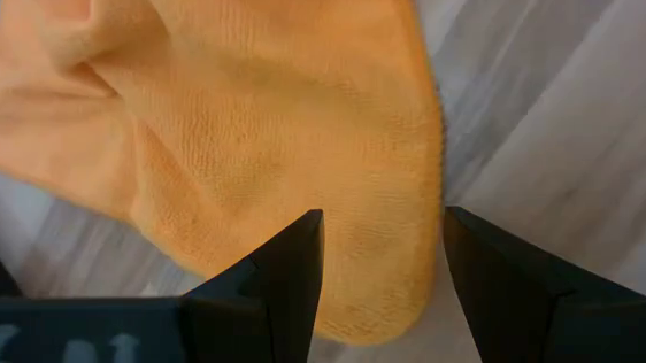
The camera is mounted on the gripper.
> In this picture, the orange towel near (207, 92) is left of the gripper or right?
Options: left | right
left
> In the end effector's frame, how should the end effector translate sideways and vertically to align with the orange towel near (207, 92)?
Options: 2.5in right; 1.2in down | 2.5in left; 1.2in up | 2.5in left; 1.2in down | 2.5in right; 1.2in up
2.5in left; 1.2in up
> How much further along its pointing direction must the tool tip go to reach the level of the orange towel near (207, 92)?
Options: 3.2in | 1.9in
1.9in
